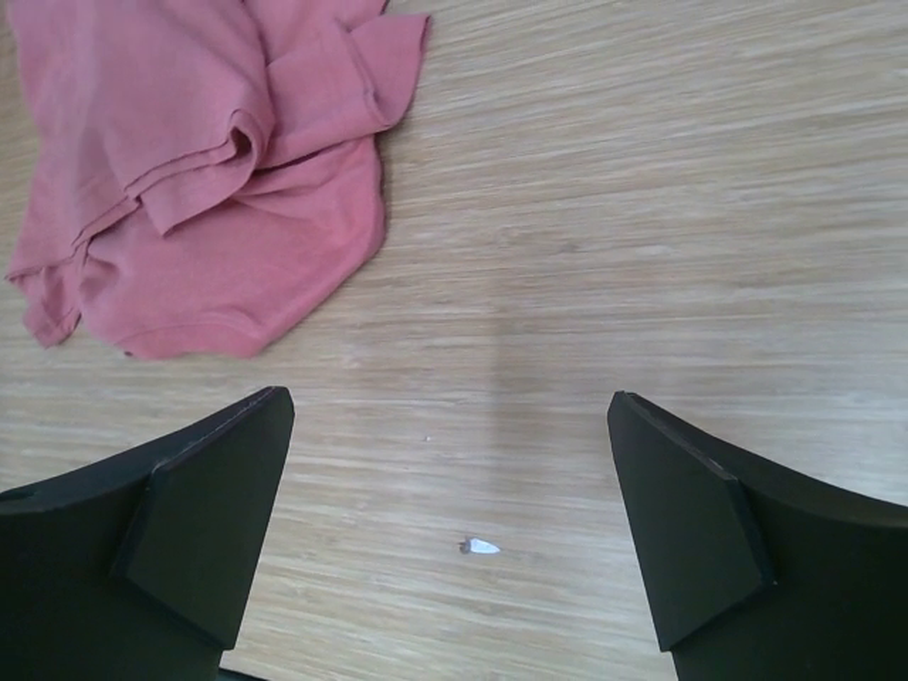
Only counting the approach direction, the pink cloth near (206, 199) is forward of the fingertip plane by 18.1 centimeters.
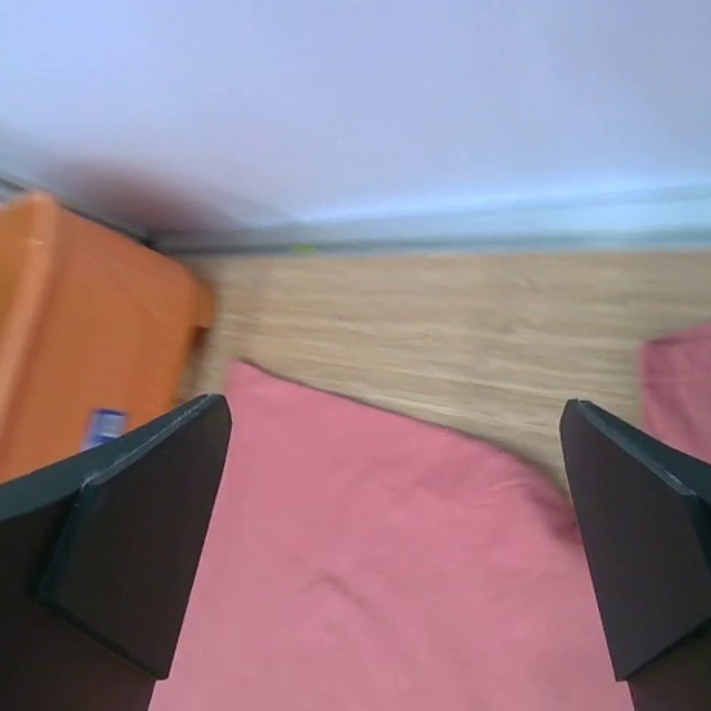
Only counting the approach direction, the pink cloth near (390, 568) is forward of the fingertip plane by 5.2 centimeters.
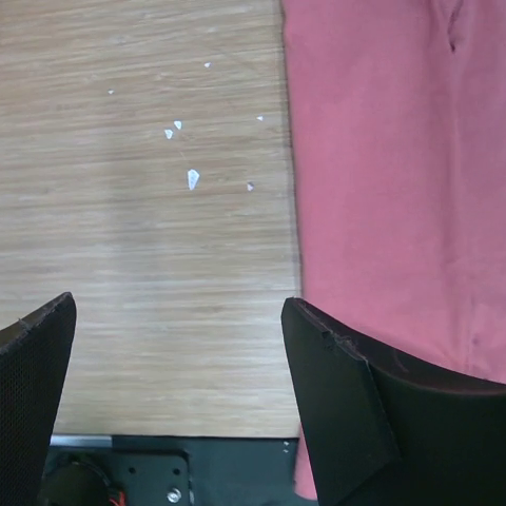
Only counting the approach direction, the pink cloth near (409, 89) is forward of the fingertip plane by 20.7 centimeters.
